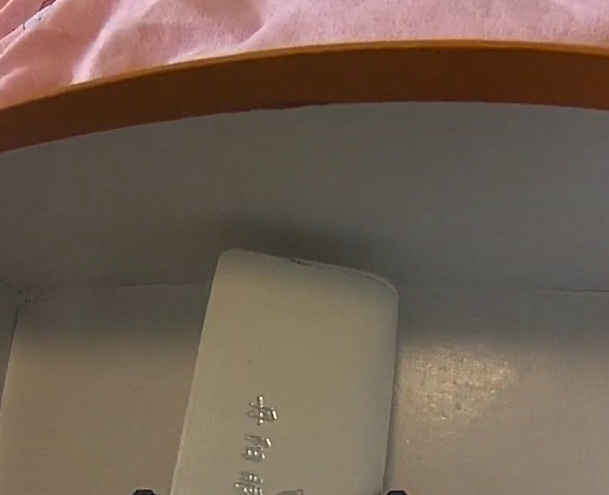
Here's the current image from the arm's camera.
From the viewpoint of this shot, is the surface at (459, 286) under 4 inches away? Reply YES or NO. NO
Need to know the nearer one: the surface at (325, 291) or the surface at (333, 78). the surface at (333, 78)
Which of these is closer to the viewer: the surface at (189, 196) or the surface at (349, 485)? the surface at (349, 485)
What is the distance between the camera and the surface at (518, 190)? No need to be exact. around 6 inches
What's the distance from my viewpoint to the surface at (228, 263)? No need to be exact. around 6 inches
